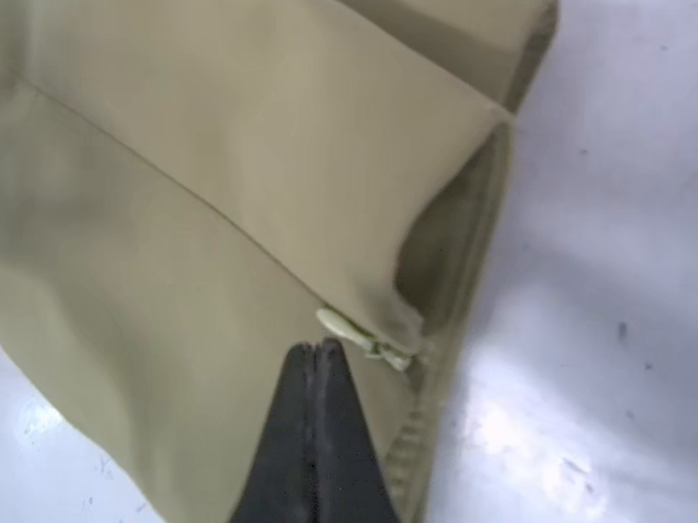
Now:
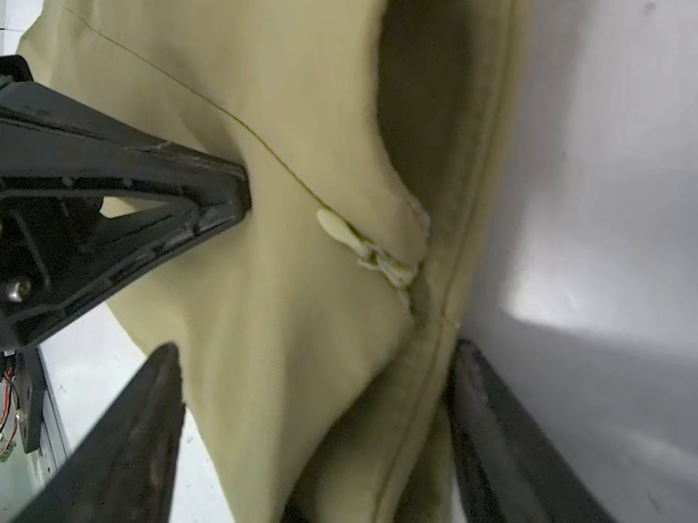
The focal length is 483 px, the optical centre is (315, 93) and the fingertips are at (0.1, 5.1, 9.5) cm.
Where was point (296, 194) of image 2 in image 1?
[292, 289]
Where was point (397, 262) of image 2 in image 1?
[398, 352]
